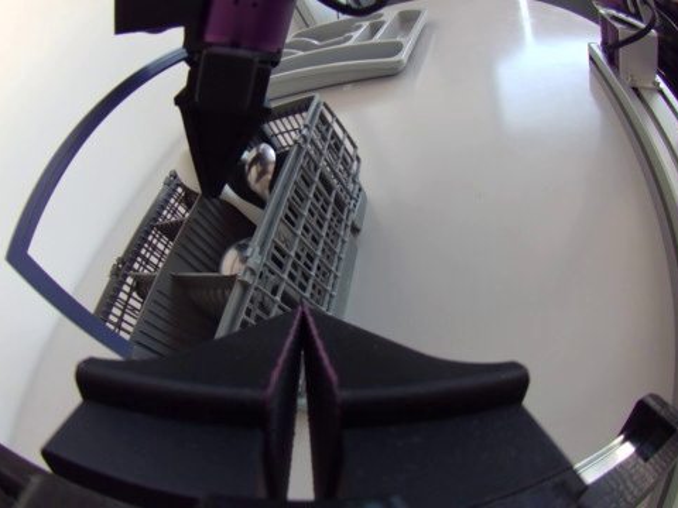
Operator: Depth to the basket at (286, 212), please.
Robot: 19.0 cm
Operator: How far away from the viewer does the organizer at (356, 34) sit?
Robot: 50.8 cm
Operator: Please report the distance between the lens and the spot at (406, 41).
Robot: 43.3 cm
Operator: Depth to the spot at (513, 23), please.
Robot: 41.2 cm
Operator: The spot at (257, 273) or the spot at (536, 251): which one is farther away from the camera?
Robot: the spot at (536, 251)
Operator: How far are the basket at (286, 212) and the organizer at (356, 34) from each other?
Robot: 50.9 cm
